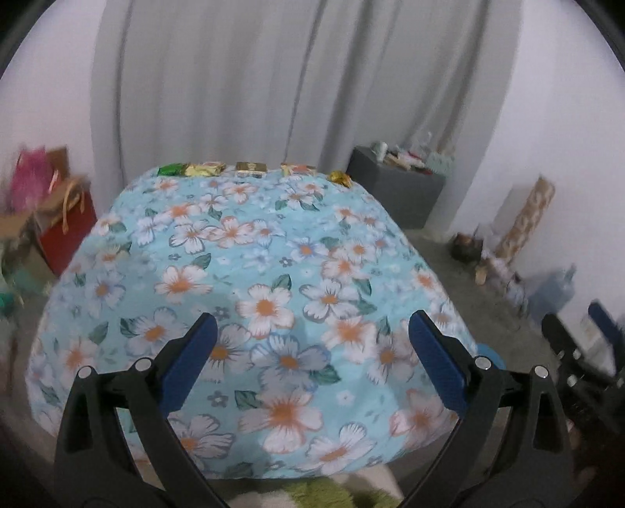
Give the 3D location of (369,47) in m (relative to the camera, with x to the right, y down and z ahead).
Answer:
(0.271, -0.981, 0.827)

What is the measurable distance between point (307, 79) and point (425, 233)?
49.03 inches

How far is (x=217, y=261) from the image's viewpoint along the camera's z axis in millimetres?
294

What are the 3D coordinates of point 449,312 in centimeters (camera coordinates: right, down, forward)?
(20.5, 9.3, 31.3)

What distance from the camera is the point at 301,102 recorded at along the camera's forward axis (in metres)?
1.035

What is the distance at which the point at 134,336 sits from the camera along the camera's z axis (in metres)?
0.182

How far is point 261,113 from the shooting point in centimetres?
100.1

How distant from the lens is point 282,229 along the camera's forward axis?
0.379 meters

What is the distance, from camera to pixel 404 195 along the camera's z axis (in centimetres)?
130.3

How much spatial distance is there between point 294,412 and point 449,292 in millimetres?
1218

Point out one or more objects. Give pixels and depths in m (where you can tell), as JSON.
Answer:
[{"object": "blue flowered cloth", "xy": [254, 281], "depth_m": 0.281}, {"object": "red bag", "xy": [65, 227]}]

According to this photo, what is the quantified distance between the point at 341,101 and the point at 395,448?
1317mm

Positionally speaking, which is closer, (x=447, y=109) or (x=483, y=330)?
(x=483, y=330)

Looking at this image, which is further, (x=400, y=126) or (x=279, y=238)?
(x=400, y=126)

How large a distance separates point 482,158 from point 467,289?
807 mm

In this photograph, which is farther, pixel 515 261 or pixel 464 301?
pixel 515 261

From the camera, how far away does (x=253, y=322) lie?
0.777 ft

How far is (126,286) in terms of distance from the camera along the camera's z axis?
22.1 cm
